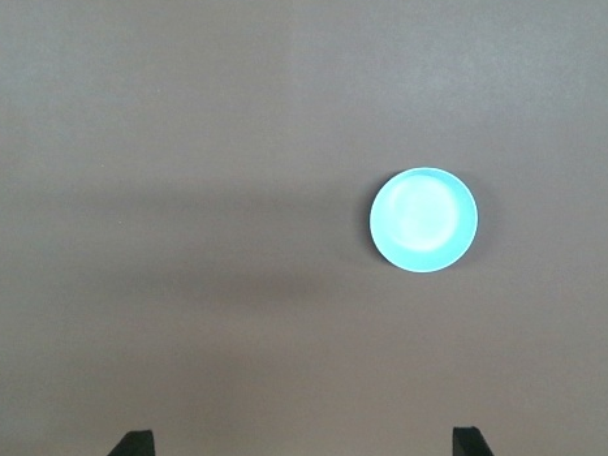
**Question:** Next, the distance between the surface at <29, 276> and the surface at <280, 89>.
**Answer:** My estimate is 0.421 m.

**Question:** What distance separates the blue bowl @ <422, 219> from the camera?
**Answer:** Roughly 0.596 m from the viewpoint.

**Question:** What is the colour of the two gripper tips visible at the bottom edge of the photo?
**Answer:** Black

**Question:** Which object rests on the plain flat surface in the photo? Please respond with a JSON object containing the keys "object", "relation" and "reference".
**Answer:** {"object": "round bowl", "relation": "on", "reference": "flat surface"}

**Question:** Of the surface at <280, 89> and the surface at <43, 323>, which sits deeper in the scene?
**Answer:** My answer is the surface at <43, 323>.

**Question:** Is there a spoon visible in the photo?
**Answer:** No, there is not.

